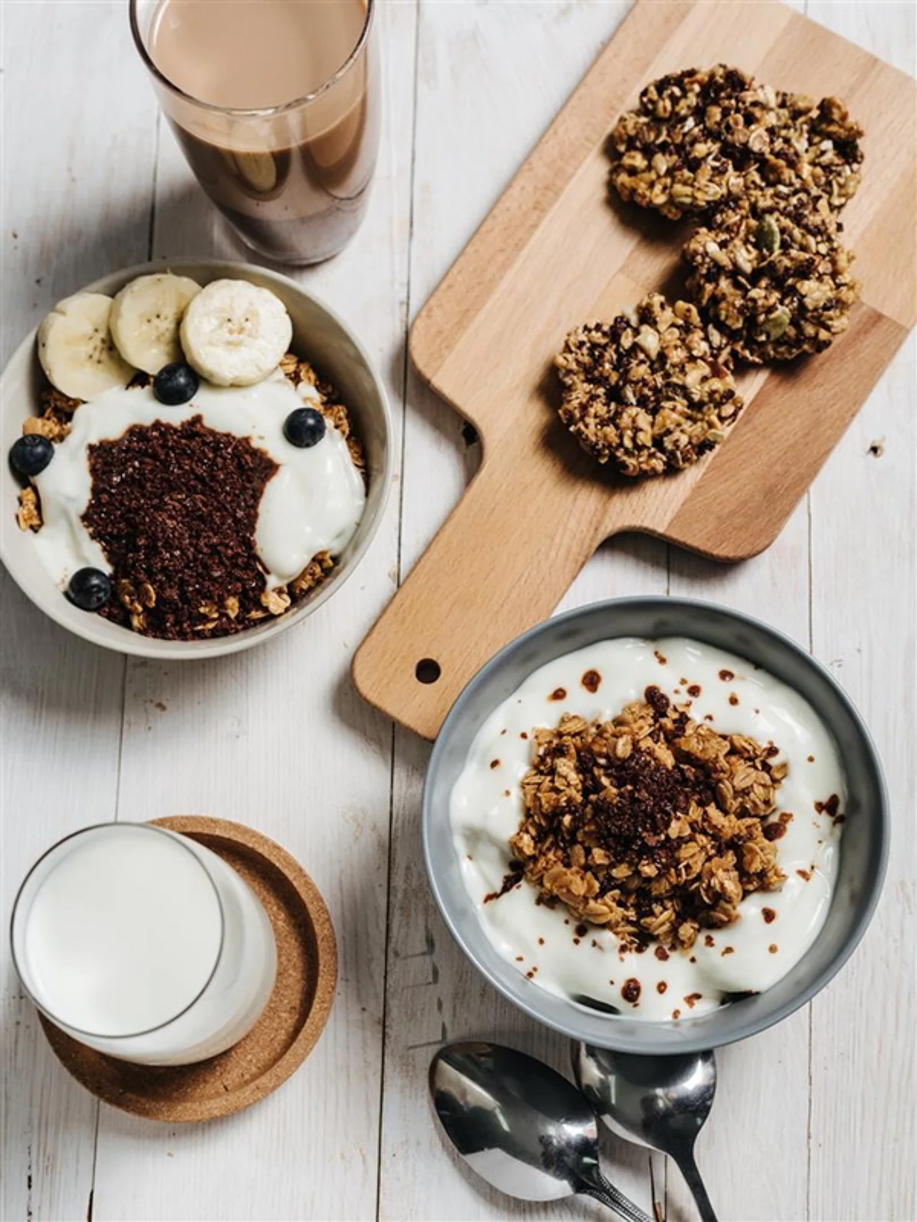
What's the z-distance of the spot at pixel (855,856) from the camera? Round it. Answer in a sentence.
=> From where the picture was taken, the spot at pixel (855,856) is about 55 cm away.
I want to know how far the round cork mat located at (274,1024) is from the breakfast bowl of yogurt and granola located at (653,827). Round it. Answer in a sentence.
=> The real-world distance between the round cork mat located at (274,1024) and the breakfast bowl of yogurt and granola located at (653,827) is approximately 15 cm.
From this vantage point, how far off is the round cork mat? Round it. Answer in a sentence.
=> Measured from the camera, the round cork mat is 59 cm away.
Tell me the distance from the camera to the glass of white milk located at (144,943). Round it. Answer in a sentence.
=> The camera sees the glass of white milk located at (144,943) at a depth of 53 cm.
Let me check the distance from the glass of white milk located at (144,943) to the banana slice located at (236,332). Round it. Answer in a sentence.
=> The banana slice located at (236,332) lies at a distance from the glass of white milk located at (144,943) of about 20 cm.
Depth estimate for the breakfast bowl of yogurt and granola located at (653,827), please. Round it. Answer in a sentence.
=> The breakfast bowl of yogurt and granola located at (653,827) lies at roughly 54 cm from the camera.
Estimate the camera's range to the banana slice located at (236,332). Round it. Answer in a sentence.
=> The banana slice located at (236,332) sits 58 cm from the camera.
